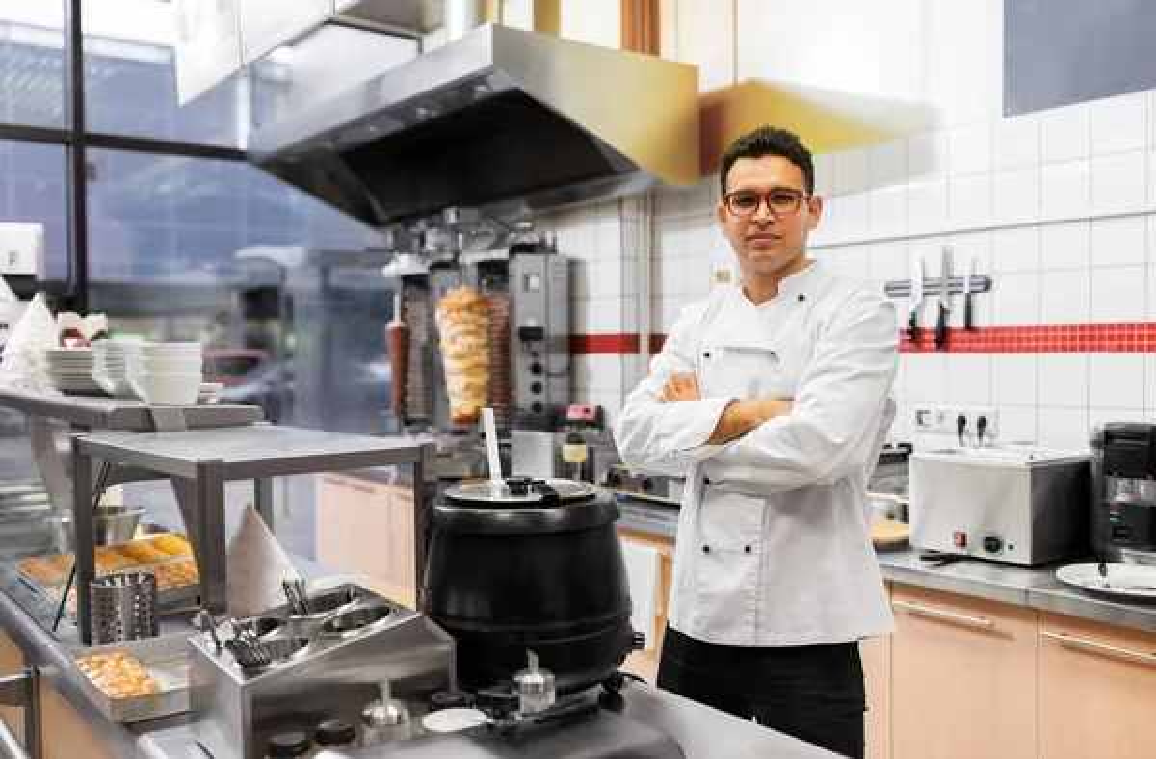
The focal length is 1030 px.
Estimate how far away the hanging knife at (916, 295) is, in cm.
352.9
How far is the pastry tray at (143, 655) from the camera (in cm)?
170.3
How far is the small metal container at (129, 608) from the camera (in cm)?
191.1
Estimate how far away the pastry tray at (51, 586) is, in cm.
218.2
